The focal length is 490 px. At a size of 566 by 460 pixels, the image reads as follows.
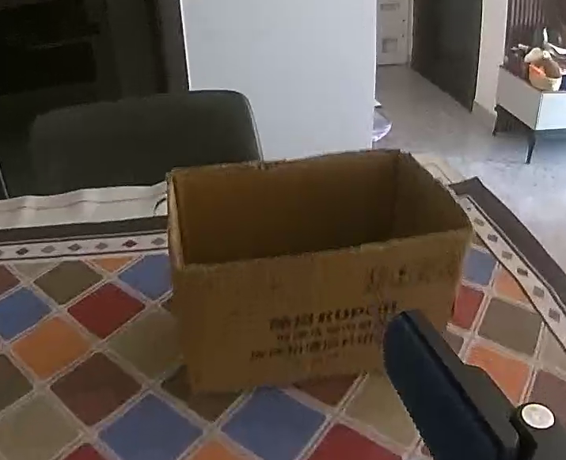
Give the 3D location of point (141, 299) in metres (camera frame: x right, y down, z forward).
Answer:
(-0.151, 0.078, 0.510)

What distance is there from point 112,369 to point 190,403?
0.086 meters

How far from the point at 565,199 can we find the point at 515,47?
2.739 ft

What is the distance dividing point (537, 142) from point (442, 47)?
3.645ft

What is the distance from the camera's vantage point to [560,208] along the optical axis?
6.440ft

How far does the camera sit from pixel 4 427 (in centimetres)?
35.8

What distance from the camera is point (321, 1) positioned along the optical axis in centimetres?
132.1

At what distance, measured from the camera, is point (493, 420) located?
3.04 inches

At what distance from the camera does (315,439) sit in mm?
377

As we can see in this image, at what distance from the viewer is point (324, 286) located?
35.1 centimetres

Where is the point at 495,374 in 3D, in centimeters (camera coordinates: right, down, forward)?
(20.9, 14.0, 42.4)

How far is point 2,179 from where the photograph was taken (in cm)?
156.0

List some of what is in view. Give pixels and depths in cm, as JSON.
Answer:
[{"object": "open brown cardboard box", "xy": [316, 279], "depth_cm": 34.5}]

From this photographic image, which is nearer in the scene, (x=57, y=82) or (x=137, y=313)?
(x=137, y=313)

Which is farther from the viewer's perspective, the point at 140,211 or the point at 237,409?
the point at 140,211

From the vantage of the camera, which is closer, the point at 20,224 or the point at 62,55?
the point at 20,224

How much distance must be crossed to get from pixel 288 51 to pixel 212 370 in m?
1.198

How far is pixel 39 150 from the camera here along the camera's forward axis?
0.684 meters
